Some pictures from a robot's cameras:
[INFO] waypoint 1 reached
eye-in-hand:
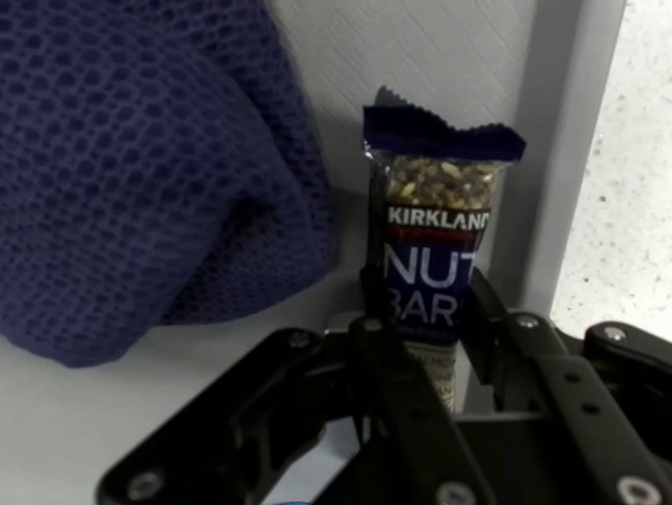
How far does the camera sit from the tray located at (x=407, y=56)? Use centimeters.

16.7 cm

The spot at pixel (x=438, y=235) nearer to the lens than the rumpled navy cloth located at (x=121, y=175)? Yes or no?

no

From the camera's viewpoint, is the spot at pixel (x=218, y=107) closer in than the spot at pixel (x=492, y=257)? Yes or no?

yes

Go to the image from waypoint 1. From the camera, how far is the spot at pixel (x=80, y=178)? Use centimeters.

11.7 cm

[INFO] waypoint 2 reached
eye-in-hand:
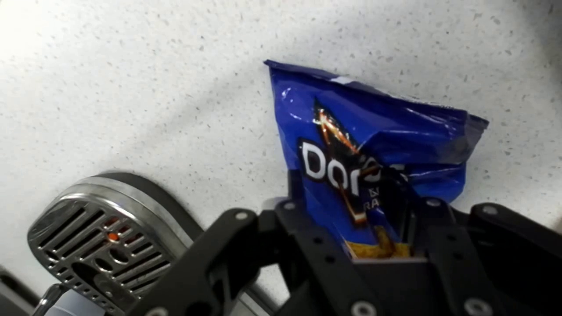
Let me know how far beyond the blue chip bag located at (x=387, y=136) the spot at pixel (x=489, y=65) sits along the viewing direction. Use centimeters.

2.2 cm

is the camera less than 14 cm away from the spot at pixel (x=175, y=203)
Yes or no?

no

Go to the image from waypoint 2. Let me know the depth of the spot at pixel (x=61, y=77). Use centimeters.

24.8 cm

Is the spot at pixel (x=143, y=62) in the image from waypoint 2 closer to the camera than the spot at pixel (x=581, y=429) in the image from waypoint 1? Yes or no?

no

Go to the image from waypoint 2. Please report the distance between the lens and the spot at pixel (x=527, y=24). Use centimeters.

15.3 cm

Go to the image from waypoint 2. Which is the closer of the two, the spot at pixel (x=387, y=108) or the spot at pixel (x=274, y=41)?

the spot at pixel (x=387, y=108)

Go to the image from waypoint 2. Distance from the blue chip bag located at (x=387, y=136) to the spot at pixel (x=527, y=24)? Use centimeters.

8.8 cm

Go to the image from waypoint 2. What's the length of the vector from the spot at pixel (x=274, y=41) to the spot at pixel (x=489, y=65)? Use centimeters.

11.6 cm

